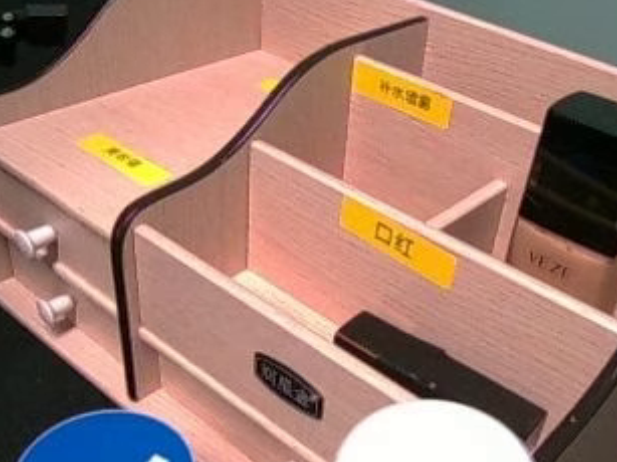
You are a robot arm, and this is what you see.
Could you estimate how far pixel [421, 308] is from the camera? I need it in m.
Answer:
0.276 m from the camera.
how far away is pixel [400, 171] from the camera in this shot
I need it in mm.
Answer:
Maybe 343 mm.
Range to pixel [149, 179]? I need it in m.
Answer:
Roughly 0.326 m.
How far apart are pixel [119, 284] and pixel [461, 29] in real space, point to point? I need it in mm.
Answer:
188 mm
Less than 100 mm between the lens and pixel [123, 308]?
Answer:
No
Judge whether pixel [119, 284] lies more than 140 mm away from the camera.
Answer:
Yes
